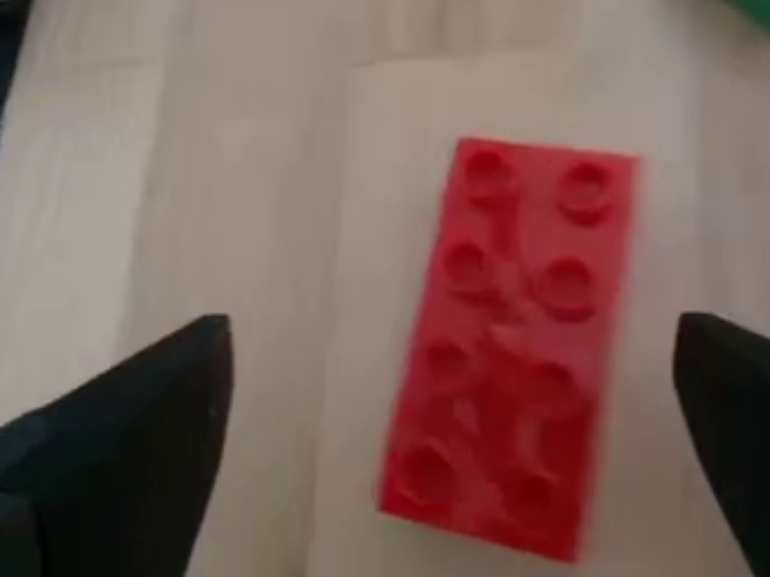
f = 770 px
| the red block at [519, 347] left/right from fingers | 10 mm to the right. |
